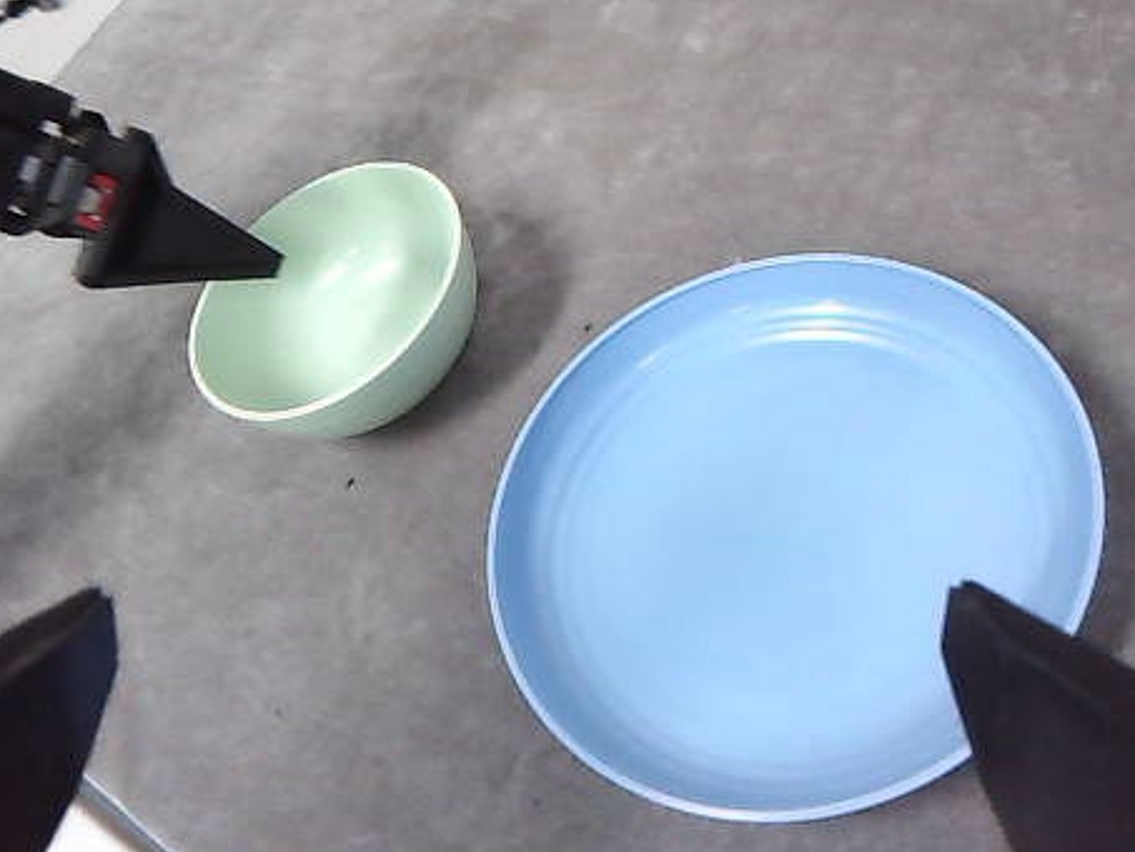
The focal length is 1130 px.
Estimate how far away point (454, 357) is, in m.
0.472
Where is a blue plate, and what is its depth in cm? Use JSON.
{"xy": [795, 535], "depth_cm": 37.9}
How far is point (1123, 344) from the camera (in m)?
0.372
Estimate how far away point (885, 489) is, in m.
0.376
